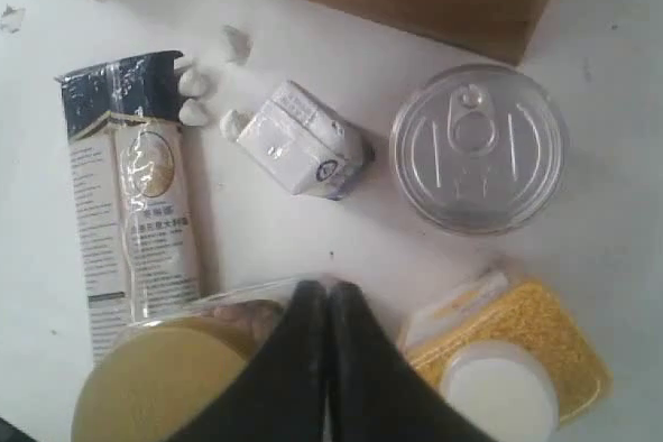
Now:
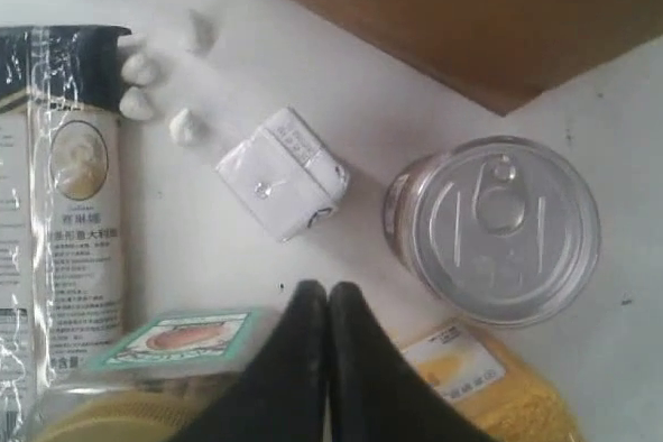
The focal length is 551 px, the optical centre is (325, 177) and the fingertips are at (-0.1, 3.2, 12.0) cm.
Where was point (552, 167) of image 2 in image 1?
[514, 85]
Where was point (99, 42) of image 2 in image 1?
[156, 65]
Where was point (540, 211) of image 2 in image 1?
[510, 126]
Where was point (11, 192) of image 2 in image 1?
[104, 198]
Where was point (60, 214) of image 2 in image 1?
[141, 211]
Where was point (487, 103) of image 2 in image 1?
[491, 54]
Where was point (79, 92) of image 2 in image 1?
[145, 108]
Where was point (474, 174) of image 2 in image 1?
[444, 105]
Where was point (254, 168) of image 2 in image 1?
[266, 136]
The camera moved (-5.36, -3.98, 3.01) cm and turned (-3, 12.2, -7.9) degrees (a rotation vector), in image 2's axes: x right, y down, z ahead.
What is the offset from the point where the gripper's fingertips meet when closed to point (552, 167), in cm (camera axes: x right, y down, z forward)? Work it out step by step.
Same point in image 1: (514, 85)
Lens distortion: small
Corrected for the turn = (514, 85) rotated by (3, -12.2, 7.9) degrees = (404, 78)
Parallax in x = 404 - 552 = -148 px
Pixels from centre = 404 - 325 = 79 px
Depth = (focal length · move right - pixels from centre · move ahead) / parallax = (551 · (-5.36) - 79 · 3.01) / (-148) = (-2953.36 - 237.79) / (-148) = -3191.15 / (-148) = 21.6 cm
Right of the camera = (x - centre x) · depth / focal length = (552 - 325) · 21.6 / 551 = 8.9 cm
Down from the camera = (y - centre y) · depth / focal length = (167 - 177) · 21.6 / 551 = -0.4 cm
Offset = (right, down, depth) - fingertips = (8.9, -0.4, 21.6) - (-0.1, 3.2, 12.0) = (9.0, -3.6, 9.6) cm
Between the fingers? no
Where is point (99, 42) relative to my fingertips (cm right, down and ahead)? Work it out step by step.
Same point in image 1: (156, 65)
Lens distortion: small
Corrected for the turn = (156, 65) rotated by (3, -12.2, 7.9) degrees = (35, -11)
Parallax in x = 35 - 99 = -64 px
Pixels from centre = 35 - 325 = -290 px
Depth = (focal length · move right - pixels from centre · move ahead) / parallax = (551 · (-5.36) - (-290) · 3.01) / (-64) = (-2953.36 - (-872.9)) / (-64) = -2080.46 / (-64) = 32.5 cm
Right of the camera = (x - centre x) · depth / focal length = (99 - 325) · 32.5 / 551 = -13.3 cm
Down from the camera = (y - centre y) · depth / focal length = (42 - 177) · 32.5 / 551 = -8.0 cm
Offset = (right, down, depth) - fingertips = (-13.3, -8.0, 32.5) - (-0.1, 3.2, 12.0) = (-13.2, -11.2, 20.5) cm
Between the fingers? no
